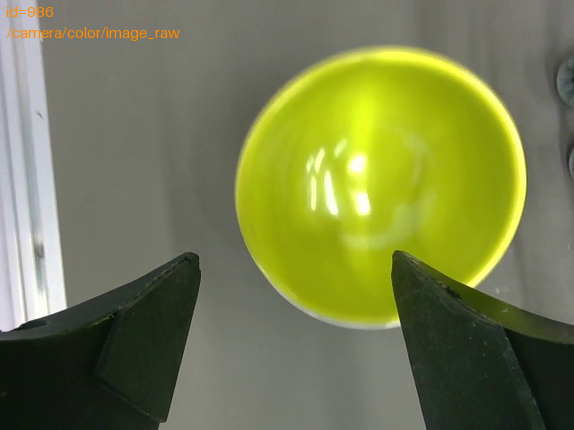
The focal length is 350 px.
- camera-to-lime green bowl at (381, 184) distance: 7.0 inches
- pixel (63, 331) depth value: 2.6 inches
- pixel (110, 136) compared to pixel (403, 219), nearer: pixel (403, 219)
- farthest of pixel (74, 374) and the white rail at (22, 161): the white rail at (22, 161)
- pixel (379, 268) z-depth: 6.7 inches
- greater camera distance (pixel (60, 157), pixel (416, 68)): pixel (60, 157)
